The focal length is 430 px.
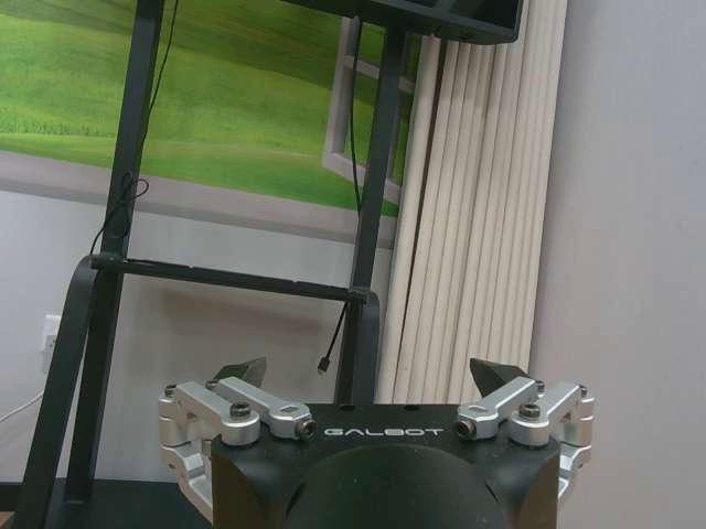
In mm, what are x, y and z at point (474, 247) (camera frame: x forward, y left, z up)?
(1031, -305, 48)

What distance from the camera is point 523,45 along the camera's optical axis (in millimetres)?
1045

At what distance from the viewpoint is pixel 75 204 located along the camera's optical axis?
95.4 centimetres

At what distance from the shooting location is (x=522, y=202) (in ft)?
3.474

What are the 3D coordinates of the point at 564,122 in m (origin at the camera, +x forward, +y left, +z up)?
(1.086, -0.550, 0.367)

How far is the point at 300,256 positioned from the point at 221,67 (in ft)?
1.592

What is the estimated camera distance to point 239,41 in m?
1.024

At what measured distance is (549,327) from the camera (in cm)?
105.0

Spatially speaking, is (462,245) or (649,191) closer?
(649,191)

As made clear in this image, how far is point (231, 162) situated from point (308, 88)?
0.877 feet

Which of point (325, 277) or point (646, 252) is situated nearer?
point (646, 252)

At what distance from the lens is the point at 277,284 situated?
760 millimetres

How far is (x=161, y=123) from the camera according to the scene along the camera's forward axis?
3.247 ft

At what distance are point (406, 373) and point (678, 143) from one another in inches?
27.70

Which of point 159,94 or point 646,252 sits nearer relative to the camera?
point 646,252

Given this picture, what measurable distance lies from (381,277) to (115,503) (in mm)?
764

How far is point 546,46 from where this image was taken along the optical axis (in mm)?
1053

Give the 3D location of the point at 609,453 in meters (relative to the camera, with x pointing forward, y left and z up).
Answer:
(0.848, -0.521, -0.370)

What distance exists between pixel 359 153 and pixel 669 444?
87.5cm

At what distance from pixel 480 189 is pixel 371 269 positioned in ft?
1.098

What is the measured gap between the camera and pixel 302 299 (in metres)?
1.083
